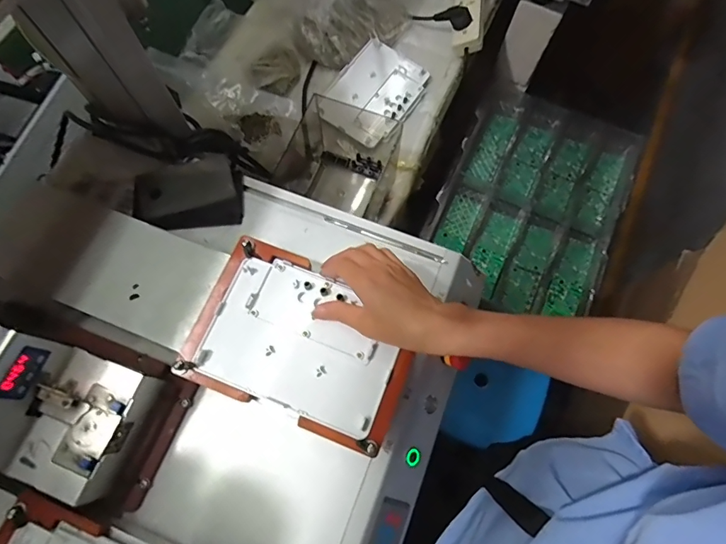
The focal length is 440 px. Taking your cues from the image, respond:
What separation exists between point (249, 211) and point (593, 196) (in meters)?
0.738

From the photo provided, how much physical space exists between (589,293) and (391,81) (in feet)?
1.761

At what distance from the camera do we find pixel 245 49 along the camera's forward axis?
2.671 ft

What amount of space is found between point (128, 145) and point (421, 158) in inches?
17.39

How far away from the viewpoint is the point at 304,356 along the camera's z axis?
440 mm

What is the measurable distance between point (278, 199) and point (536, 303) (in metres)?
0.571

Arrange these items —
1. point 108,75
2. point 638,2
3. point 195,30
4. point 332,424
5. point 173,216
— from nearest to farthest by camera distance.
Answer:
point 332,424 → point 108,75 → point 173,216 → point 195,30 → point 638,2

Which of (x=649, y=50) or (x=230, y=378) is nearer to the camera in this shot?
(x=230, y=378)

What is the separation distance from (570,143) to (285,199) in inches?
28.05

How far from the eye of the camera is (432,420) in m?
0.504

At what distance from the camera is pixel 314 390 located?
429 mm

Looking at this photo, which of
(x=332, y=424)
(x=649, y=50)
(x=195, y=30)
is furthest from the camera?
(x=649, y=50)

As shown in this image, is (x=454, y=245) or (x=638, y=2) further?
(x=638, y=2)

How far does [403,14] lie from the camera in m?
0.802

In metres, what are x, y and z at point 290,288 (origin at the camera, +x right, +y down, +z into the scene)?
(-0.077, 0.017, 0.465)

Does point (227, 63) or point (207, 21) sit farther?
point (227, 63)

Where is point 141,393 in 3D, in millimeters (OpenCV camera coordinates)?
(-213, 117, 421)

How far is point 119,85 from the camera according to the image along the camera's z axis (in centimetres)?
48.0

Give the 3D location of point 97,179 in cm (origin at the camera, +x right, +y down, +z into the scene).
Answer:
(-33.4, -11.7, 55.2)

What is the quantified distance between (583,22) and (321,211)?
1.559m

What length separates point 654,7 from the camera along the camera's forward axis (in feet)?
4.615

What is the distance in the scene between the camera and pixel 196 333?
44.3 centimetres

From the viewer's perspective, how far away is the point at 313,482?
0.470m
